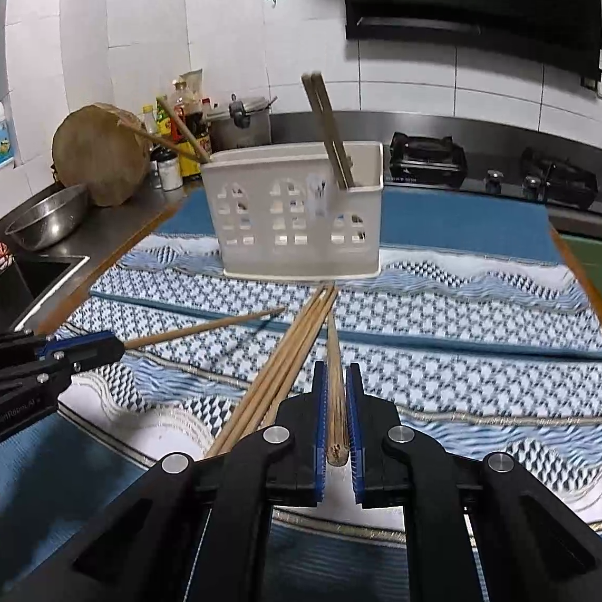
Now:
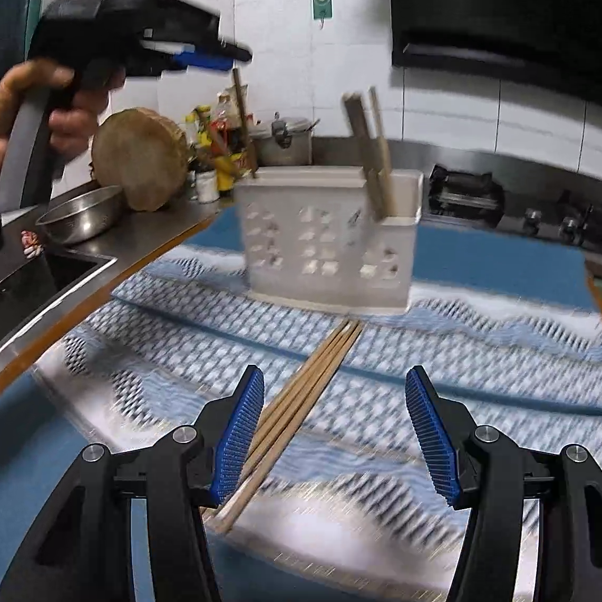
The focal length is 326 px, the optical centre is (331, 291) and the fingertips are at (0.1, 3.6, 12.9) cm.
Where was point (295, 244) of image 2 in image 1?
[265, 220]
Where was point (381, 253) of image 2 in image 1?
[349, 221]
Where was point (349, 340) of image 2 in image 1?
[326, 306]
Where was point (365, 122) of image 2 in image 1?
[322, 98]
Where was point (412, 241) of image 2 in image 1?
[378, 207]
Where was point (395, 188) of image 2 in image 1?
[357, 159]
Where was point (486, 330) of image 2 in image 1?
[457, 285]
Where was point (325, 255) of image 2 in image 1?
[295, 228]
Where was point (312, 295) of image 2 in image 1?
[286, 267]
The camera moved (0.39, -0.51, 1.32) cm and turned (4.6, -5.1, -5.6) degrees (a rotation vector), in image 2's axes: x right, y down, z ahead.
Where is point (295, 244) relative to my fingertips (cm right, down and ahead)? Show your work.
Match in image 1: (265, 220)
Lens distortion: small
With the camera's turn undone = (265, 220) rotated by (-4.6, 5.1, 5.6) degrees = (301, 243)
Parallax in x = 301 - 295 = 6 px, too small to triangulate
Estimated depth ≈ 33.2 cm
Right of the camera = (x - centre x) * depth / focal length = (295 - 331) * 33.2 / 326 = -3.7 cm
Down from the camera = (y - centre y) * depth / focal length = (244 - 291) * 33.2 / 326 = -4.8 cm
Offset = (right, down, depth) - fingertips = (-3.7, -4.8, 33.2) - (0.1, 3.6, 12.9) = (-3.8, -8.4, 20.3) cm
Would closing now pinch that exact spot? no
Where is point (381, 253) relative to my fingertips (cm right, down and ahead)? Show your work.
Match in image 1: (349, 221)
Lens distortion: small
With the camera's turn undone = (349, 221) rotated by (-4.6, 5.1, 5.6) degrees = (383, 251)
Parallax in x = 383 - 381 = 2 px, too small to triangulate
Estimated depth ≈ 31.9 cm
Right of the camera = (x - centre x) * depth / focal length = (381 - 331) * 31.9 / 326 = 4.9 cm
Down from the camera = (y - centre y) * depth / focal length = (253 - 291) * 31.9 / 326 = -3.7 cm
Offset = (right, down, depth) - fingertips = (4.9, -3.7, 31.9) - (0.1, 3.6, 12.9) = (4.8, -7.3, 19.0) cm
Would closing now pinch that exact spot? no
